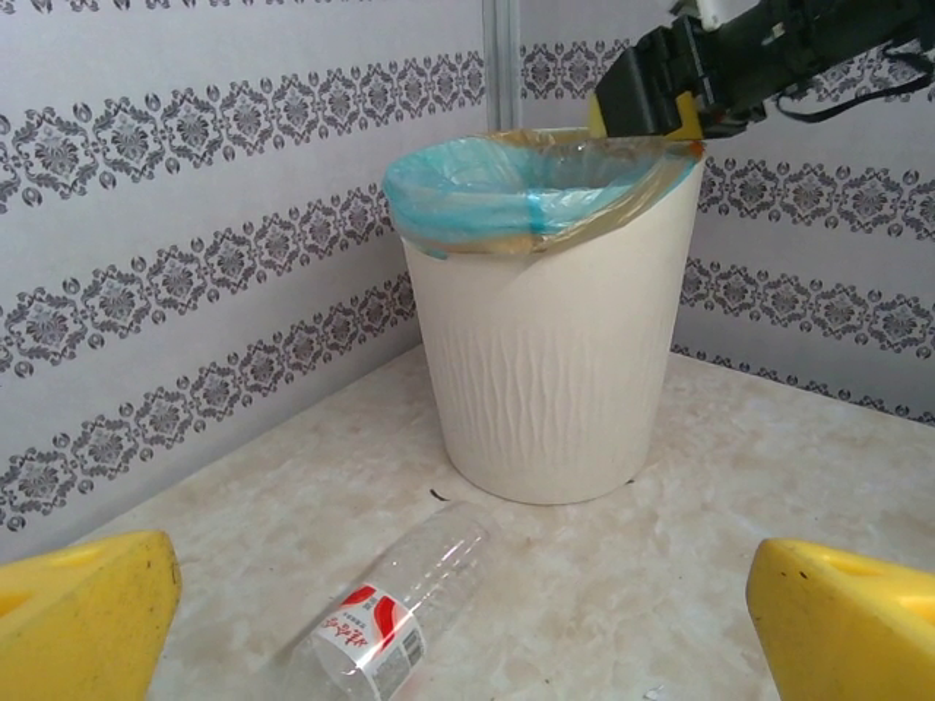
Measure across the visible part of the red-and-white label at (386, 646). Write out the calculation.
Actual size: about 6.5 cm
Edge pixels: (343, 602), (411, 672)
Size in pixels = sqrt((411 - 343)^2 + (672 - 602)^2) = 98 px
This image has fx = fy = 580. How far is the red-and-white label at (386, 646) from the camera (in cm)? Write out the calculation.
Distance = focal length * actual size / size in pixels = 580 * 6.5 / 98 = 38.5 cm
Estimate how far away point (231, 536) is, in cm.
54.0
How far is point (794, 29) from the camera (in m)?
0.339
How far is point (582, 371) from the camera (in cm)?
45.6
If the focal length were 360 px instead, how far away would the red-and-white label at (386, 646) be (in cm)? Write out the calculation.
Distance = focal length * actual size / size in pixels = 360 * 6.5 / 98 = 23.9 cm
